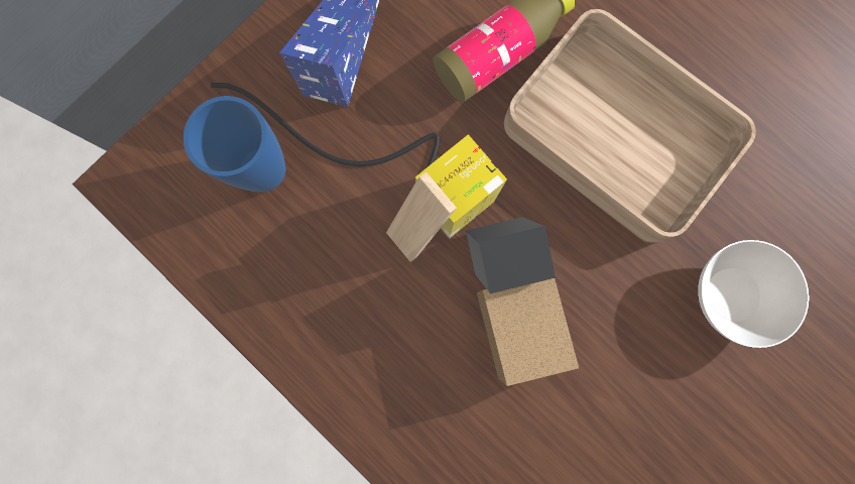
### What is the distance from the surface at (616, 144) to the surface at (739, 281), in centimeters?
18.8

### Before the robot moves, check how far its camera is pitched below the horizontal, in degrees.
82

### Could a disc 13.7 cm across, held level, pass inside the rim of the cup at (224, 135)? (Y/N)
N

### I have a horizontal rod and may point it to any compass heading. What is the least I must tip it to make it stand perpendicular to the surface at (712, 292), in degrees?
87

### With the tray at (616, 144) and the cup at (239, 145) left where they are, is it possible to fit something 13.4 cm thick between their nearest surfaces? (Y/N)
Y

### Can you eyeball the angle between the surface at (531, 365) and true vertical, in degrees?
90

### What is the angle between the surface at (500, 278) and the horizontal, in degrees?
16

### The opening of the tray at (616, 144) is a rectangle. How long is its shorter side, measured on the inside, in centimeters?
14.5

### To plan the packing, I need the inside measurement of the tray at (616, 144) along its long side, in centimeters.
20.5

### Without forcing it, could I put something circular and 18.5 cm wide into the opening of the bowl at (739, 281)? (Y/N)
N

